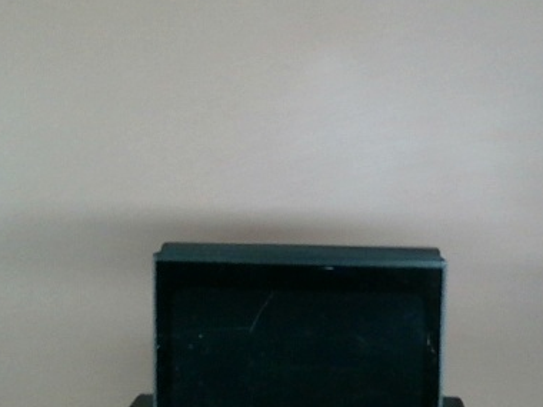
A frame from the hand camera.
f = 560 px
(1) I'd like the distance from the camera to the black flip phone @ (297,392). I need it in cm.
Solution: ~13.3 cm.
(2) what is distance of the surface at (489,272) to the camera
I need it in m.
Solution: ~0.289 m.
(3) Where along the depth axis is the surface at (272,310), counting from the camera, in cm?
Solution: ~13.3 cm.
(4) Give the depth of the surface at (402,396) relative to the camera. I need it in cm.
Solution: ~12.9 cm.
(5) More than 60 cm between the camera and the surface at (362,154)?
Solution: No.
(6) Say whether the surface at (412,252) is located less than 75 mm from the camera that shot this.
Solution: No.
